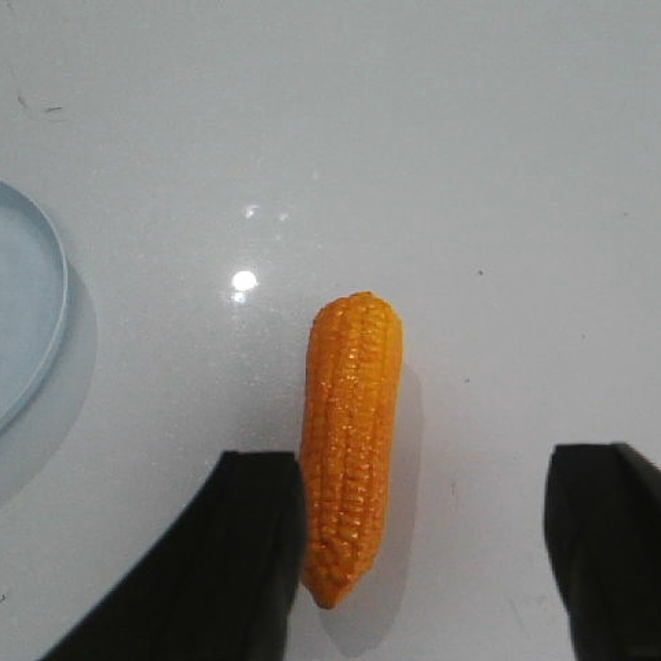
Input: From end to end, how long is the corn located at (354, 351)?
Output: Approximately 13.3 cm.
